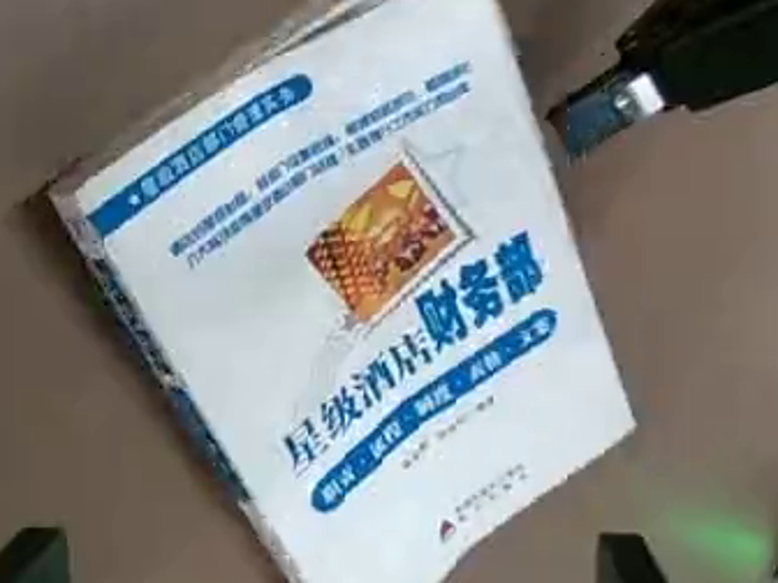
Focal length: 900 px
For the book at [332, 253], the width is 7 inches.
